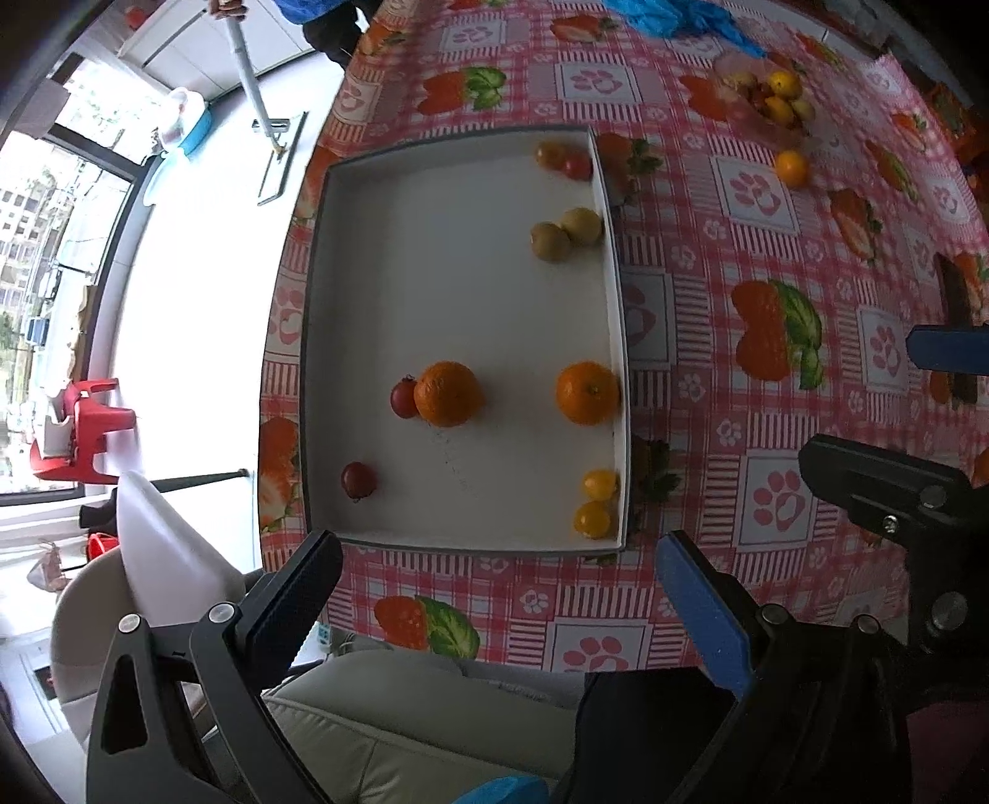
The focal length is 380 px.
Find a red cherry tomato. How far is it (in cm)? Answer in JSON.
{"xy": [403, 394], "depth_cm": 24.2}
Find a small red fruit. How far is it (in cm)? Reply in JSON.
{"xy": [578, 160], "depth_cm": 23.1}
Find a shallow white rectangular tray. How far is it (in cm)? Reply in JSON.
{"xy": [424, 269], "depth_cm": 26.3}
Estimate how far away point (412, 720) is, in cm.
53.4
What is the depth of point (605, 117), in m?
0.245
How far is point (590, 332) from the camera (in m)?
0.245
